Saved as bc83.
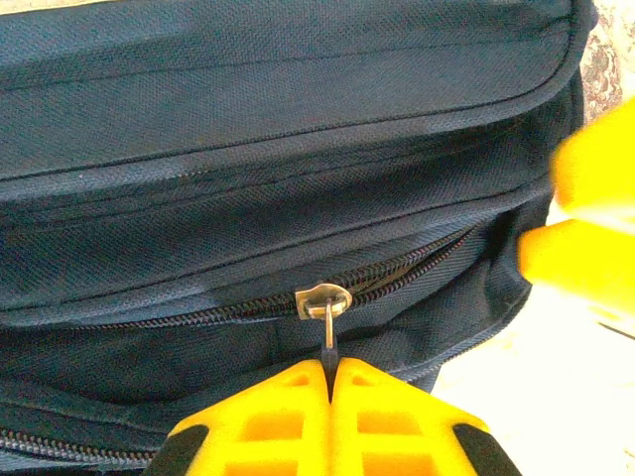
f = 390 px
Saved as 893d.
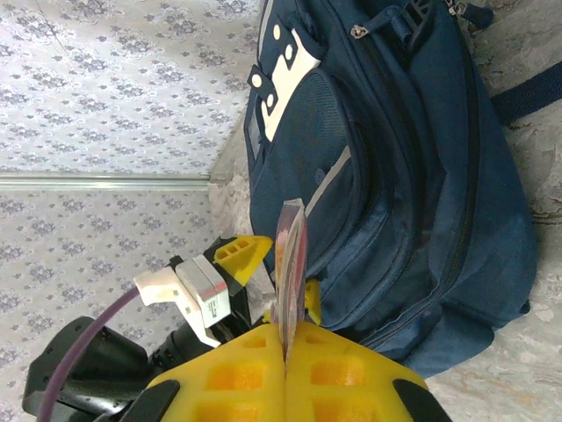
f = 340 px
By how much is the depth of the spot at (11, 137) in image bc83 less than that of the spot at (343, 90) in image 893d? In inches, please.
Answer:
6.4 inches.
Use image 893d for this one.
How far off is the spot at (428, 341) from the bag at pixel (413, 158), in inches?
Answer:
Approx. 5.6 inches.
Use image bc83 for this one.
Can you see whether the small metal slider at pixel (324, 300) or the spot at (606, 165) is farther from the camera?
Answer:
The small metal slider at pixel (324, 300).
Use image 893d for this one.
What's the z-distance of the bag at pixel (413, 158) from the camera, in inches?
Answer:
Approx. 8.9 inches.
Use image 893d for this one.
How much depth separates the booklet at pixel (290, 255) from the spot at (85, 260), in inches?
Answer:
Approx. 30.5 inches.
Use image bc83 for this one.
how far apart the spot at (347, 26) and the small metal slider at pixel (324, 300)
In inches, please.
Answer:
Approx. 3.0 inches.
